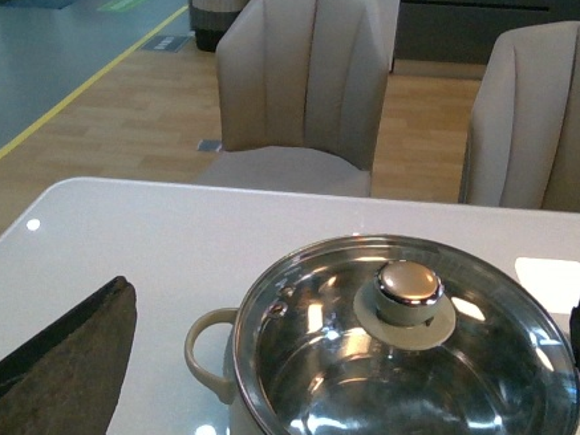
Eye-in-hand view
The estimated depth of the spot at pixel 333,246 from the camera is 17.9 inches.
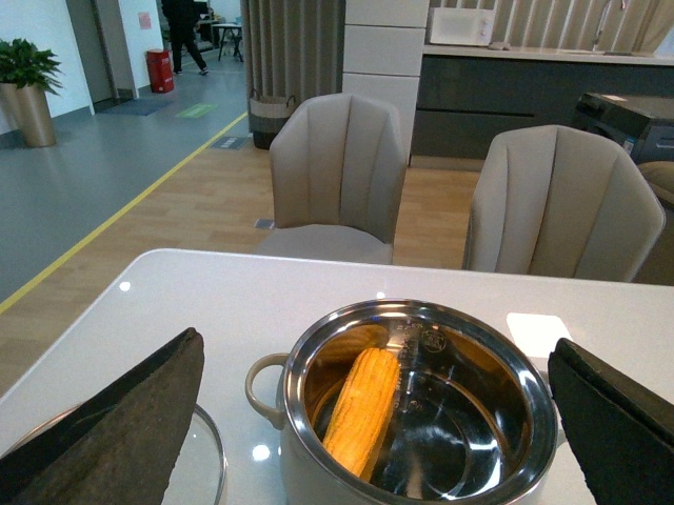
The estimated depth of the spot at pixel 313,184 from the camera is 61.5 inches.
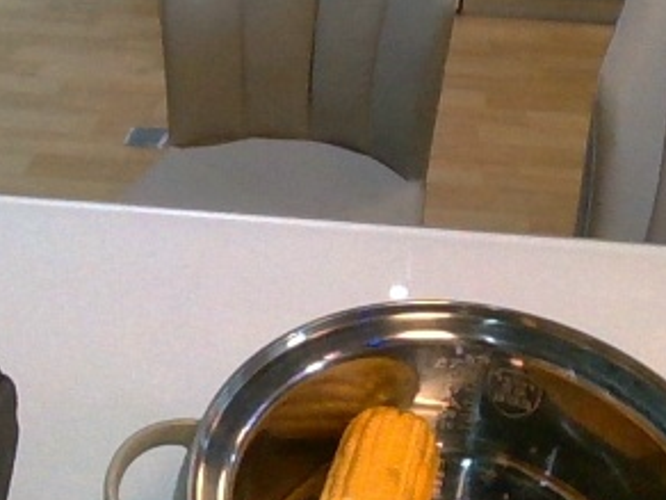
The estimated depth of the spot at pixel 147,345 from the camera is 26.3 inches.
